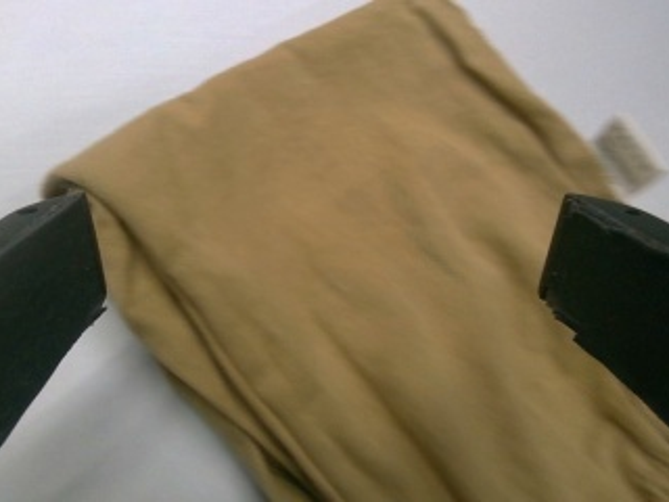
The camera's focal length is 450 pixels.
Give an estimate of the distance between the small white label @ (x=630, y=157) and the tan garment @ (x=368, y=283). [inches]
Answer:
roughly 3.9 inches
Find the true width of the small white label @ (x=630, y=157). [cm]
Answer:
roughly 1.5 centimeters
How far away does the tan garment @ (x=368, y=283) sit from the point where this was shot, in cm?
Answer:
roughly 14.2 centimeters
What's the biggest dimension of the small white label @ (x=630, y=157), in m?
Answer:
roughly 0.026 meters
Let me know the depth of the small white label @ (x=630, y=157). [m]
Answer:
roughly 0.152 meters
